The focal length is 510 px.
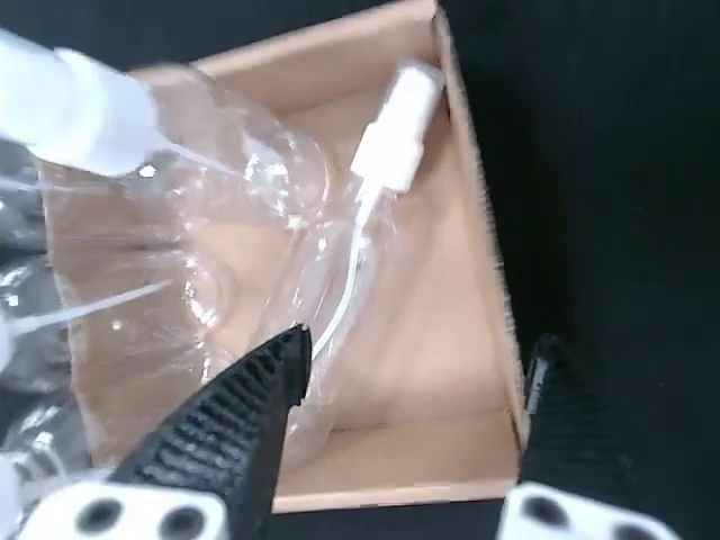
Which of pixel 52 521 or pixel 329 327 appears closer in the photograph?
pixel 52 521

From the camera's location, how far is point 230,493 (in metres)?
0.08

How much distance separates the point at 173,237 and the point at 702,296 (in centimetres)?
21.1

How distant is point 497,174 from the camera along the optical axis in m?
0.20

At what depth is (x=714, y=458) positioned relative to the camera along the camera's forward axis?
0.18 meters

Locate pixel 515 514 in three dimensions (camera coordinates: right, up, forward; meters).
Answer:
(0.023, -0.036, 0.073)

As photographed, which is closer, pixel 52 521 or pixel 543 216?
pixel 52 521

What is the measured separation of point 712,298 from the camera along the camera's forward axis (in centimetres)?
17.9

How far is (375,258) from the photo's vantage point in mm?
208

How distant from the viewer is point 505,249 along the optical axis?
0.20 meters

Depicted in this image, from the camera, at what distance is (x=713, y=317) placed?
180 millimetres

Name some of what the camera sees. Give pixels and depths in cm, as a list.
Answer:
- tilted bottle (338, 305): 20.9 cm

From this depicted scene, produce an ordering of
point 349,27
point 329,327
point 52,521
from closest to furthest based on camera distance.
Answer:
point 52,521 < point 349,27 < point 329,327

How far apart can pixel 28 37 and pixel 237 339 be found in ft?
0.62

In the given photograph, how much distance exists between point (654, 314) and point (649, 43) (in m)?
0.10

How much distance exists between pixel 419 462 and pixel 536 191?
0.11 meters

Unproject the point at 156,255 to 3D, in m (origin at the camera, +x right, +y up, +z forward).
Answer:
(-0.086, 0.004, 0.224)

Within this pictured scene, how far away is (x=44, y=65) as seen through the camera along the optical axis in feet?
0.31
